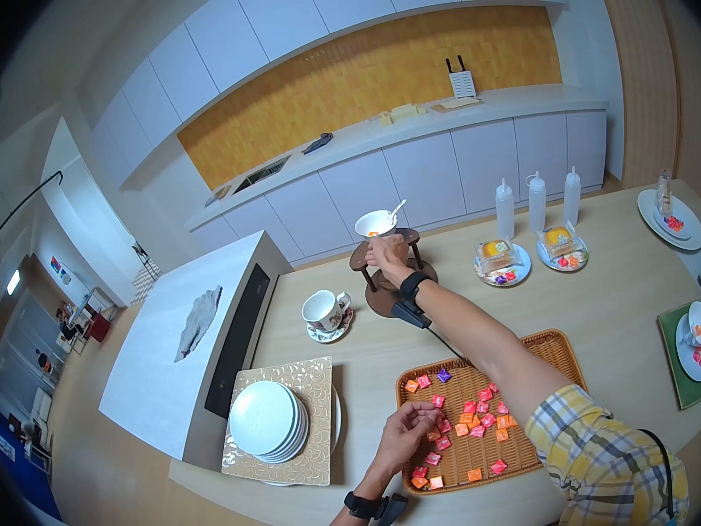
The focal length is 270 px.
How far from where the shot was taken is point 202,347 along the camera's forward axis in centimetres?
61.3

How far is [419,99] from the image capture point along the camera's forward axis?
6.027ft

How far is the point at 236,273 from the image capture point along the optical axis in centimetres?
80.7

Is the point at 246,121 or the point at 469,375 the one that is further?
the point at 246,121

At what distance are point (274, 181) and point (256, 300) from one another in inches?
53.47

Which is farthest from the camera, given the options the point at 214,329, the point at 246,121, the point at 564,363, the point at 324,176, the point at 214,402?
the point at 246,121

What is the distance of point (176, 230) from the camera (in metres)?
2.548

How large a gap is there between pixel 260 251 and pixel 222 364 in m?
0.418

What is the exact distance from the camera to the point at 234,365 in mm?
652

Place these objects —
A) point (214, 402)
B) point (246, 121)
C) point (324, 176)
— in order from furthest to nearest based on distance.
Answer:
1. point (246, 121)
2. point (324, 176)
3. point (214, 402)

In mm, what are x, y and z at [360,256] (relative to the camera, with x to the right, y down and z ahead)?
(25, -15, 657)

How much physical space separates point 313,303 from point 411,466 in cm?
44.3

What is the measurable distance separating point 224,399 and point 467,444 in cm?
56.6

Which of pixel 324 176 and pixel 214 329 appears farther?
pixel 324 176

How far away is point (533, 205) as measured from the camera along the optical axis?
582 mm

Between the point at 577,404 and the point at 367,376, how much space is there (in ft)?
1.468

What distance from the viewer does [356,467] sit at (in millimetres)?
413

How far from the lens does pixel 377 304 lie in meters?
0.692

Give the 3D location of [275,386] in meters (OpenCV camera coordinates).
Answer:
(-0.165, 0.265, 0.524)

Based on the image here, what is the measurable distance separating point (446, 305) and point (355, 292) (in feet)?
1.359

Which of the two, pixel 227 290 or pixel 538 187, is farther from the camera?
pixel 227 290

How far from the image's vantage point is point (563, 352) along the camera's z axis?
0.382 metres

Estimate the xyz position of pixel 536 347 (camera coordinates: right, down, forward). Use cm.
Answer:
(37.1, 17.0, 42.9)
